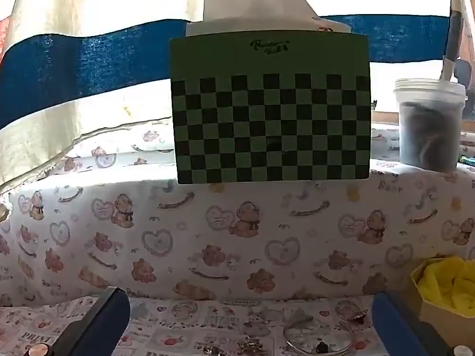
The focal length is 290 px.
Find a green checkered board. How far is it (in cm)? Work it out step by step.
Location: (256, 127)
Endpoints: (271, 73), (274, 180)
Size in the image = √((274 − 271)² + (180 − 73)²) = 107 px
True size ≈ 9.1 cm
Distance = focal length × true size ÷ size in the image = 290 × 9.1 ÷ 107 = 24.7 cm
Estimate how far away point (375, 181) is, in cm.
26.5
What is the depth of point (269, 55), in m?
0.212
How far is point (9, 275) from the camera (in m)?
0.326
